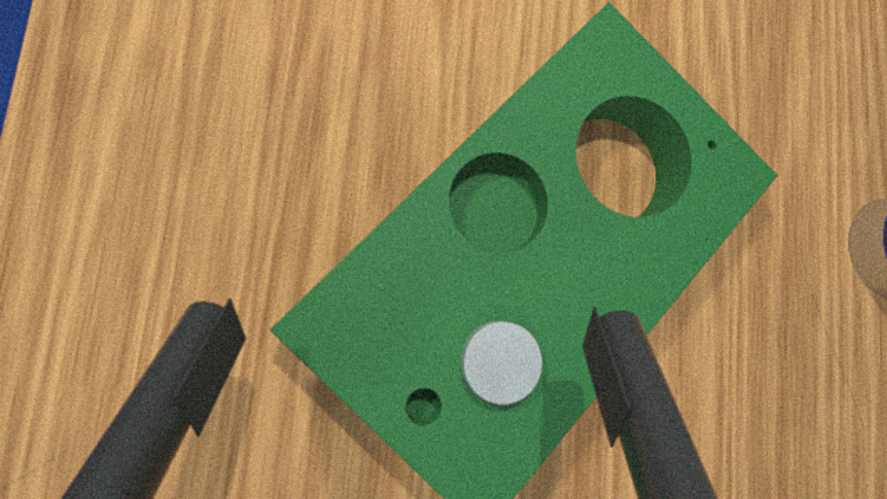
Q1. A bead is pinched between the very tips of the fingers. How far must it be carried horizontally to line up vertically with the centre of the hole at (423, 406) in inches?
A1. Approximately 1.2 in

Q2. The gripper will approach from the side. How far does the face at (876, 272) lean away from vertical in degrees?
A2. Approximately 0 deg

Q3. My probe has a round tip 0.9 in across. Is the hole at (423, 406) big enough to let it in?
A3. No

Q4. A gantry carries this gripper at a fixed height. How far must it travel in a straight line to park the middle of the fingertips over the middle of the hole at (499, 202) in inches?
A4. Approximately 2.1 in

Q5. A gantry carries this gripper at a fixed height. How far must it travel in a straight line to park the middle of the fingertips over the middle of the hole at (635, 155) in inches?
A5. Approximately 4.3 in

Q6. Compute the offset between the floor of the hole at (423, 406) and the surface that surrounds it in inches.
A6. Approximately 0.4 in

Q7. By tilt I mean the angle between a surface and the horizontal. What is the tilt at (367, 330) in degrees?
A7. Approximately 0 deg

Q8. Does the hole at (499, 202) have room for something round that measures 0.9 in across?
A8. Yes

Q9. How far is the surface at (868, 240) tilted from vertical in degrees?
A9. Approximately 0 deg

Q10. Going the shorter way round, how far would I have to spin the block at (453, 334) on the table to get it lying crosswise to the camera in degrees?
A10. Approximately 46 deg

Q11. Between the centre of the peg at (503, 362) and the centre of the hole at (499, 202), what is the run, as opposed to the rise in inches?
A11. Approximately 2.2 in

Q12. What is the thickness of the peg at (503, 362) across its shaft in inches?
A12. Approximately 1.1 in

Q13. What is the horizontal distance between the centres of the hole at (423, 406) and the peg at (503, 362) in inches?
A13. Approximately 1.2 in

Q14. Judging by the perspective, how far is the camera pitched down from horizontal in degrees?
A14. Approximately 79 deg

